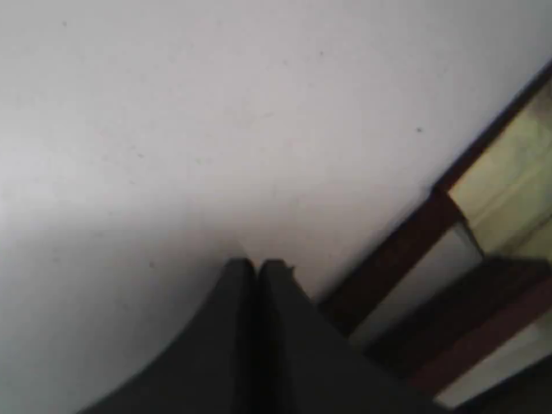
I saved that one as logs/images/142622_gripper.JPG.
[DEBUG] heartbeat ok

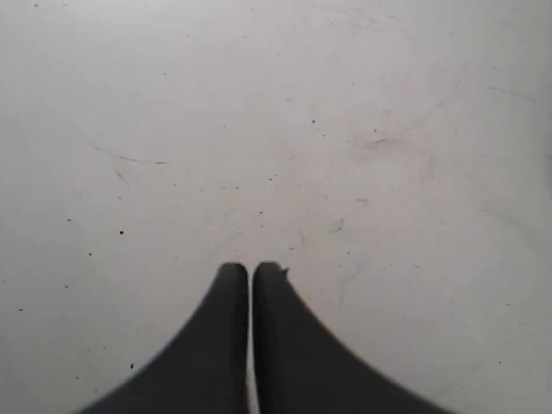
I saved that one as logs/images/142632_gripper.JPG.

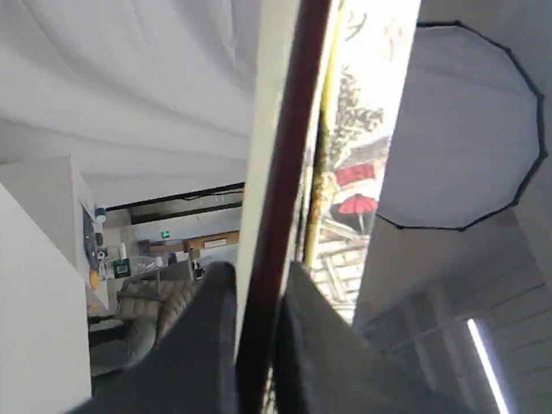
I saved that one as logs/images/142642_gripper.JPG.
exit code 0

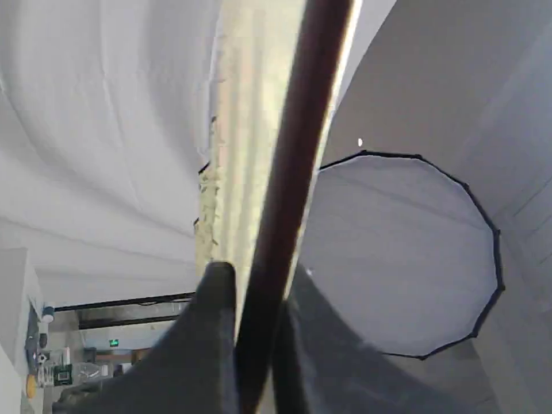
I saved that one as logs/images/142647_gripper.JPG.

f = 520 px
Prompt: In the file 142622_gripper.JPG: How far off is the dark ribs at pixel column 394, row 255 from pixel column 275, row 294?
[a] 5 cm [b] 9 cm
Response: a

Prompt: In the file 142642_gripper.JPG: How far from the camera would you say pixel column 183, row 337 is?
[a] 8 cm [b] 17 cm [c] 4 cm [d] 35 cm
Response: a

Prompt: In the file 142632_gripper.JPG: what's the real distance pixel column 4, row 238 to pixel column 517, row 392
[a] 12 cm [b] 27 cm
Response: b

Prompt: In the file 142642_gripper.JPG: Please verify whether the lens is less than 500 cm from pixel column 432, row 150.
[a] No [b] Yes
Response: b

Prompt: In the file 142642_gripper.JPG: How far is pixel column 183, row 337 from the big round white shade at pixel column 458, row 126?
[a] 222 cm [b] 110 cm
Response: a

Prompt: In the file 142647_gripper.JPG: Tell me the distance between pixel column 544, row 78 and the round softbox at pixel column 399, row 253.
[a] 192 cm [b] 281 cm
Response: a

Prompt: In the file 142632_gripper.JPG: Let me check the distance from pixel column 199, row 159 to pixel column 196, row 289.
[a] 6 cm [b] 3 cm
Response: a

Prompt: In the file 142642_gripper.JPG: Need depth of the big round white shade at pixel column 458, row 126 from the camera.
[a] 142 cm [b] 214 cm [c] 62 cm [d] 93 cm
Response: b

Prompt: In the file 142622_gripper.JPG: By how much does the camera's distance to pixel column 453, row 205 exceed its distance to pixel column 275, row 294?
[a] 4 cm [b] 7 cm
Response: a

